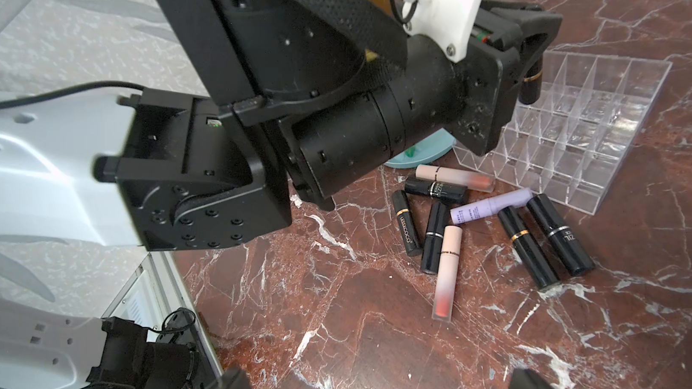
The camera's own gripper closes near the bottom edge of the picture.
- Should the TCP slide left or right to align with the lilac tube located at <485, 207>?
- Right, judging by the image.
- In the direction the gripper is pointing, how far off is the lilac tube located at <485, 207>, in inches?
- 8 in along the approach axis.
